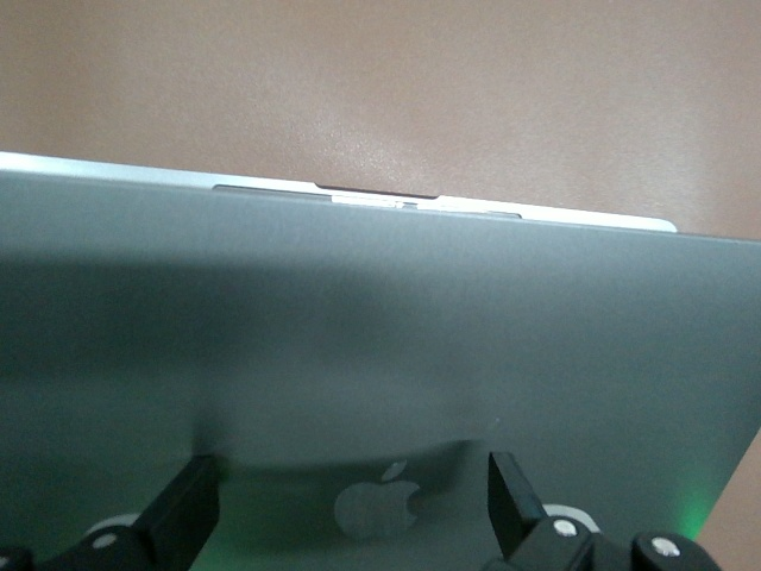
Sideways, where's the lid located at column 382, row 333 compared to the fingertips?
1.0 cm right
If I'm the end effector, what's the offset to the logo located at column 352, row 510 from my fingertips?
0.0 cm left; 1.2 cm down; 0.9 cm back
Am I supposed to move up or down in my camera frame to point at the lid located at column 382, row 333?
Up
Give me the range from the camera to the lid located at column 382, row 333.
Approximately 13.1 cm
